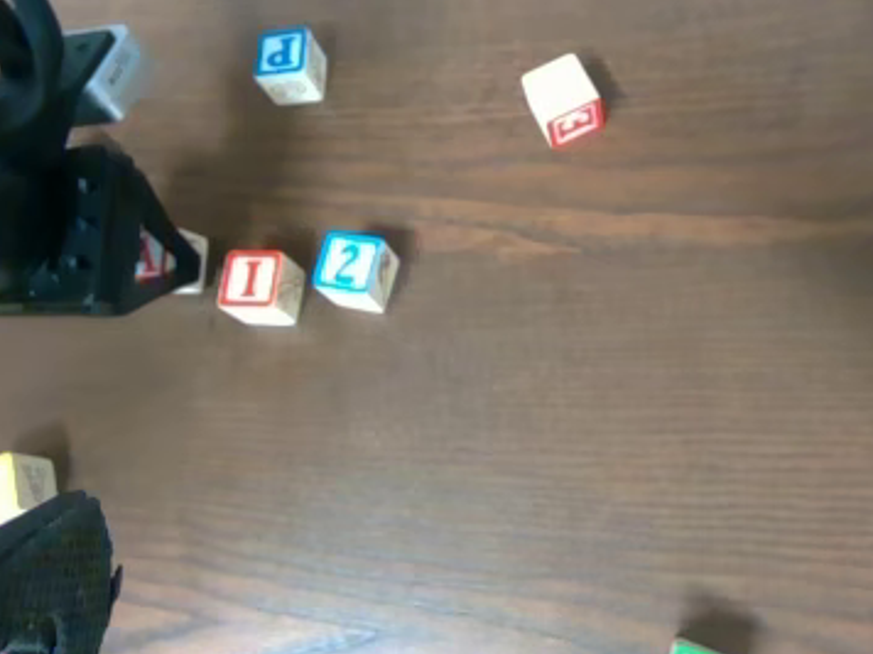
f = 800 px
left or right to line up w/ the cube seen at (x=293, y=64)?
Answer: left
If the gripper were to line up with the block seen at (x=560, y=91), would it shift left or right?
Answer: right
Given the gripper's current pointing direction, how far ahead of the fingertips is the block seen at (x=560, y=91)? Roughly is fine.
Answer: ~0.33 metres
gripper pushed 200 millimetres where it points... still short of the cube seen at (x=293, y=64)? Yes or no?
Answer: yes
